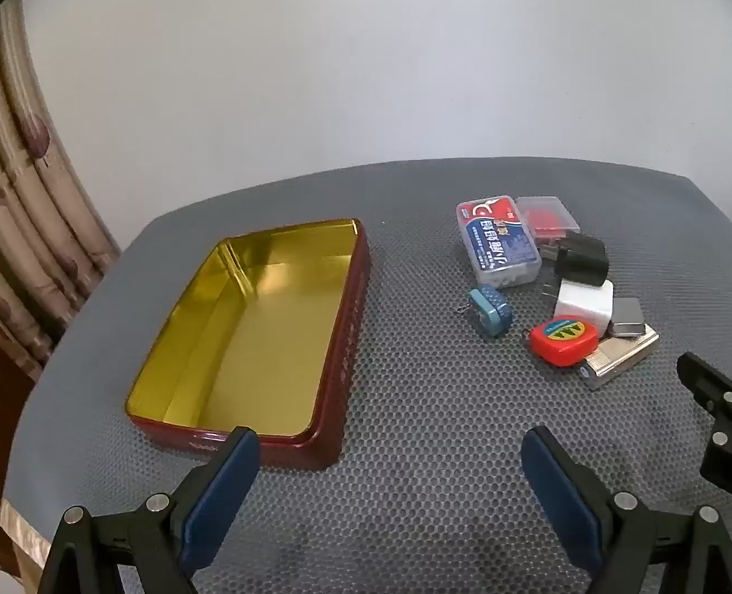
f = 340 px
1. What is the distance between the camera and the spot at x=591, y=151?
0.457 meters
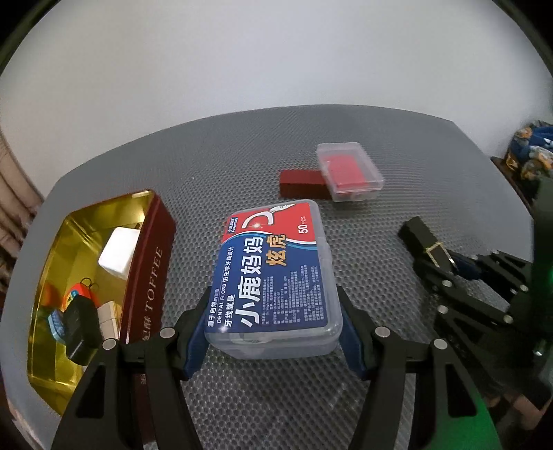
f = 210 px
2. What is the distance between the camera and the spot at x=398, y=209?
0.211 meters
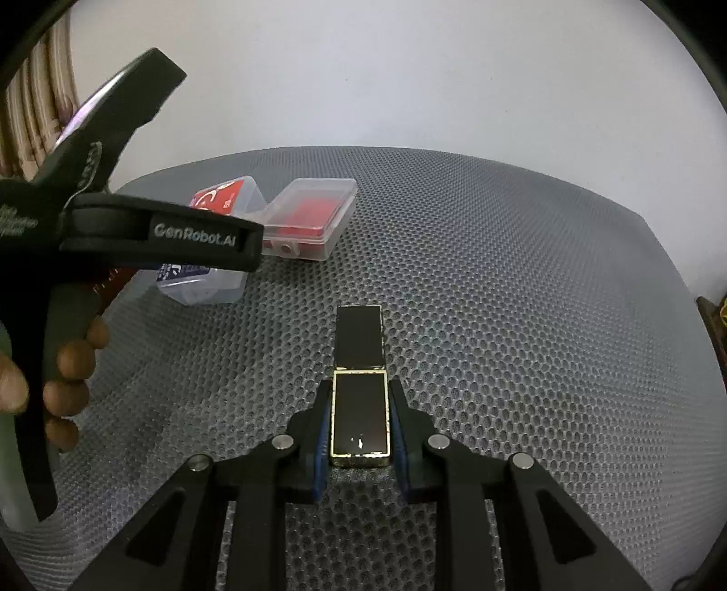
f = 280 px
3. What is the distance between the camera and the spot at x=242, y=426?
0.132 meters
